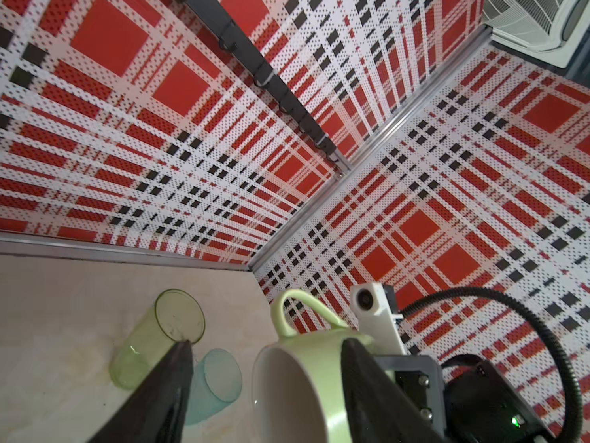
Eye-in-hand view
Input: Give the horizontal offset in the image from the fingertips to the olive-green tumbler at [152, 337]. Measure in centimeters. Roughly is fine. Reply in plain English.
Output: Lining my fingers up with the olive-green tumbler at [152, 337] takes a sideways move of 15 cm left.
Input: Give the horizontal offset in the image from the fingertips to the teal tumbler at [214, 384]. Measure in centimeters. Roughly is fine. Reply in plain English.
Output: Lining my fingers up with the teal tumbler at [214, 384] takes a sideways move of 8 cm left.
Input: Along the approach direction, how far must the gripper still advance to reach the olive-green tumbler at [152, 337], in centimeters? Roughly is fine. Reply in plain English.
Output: In the gripper's forward direction, the gap from the tips to the olive-green tumbler at [152, 337] measures 18 cm.
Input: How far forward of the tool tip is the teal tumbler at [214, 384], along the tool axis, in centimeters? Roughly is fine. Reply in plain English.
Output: In the pointing direction, the distance still to close between the jaws and the teal tumbler at [214, 384] is 18 cm.
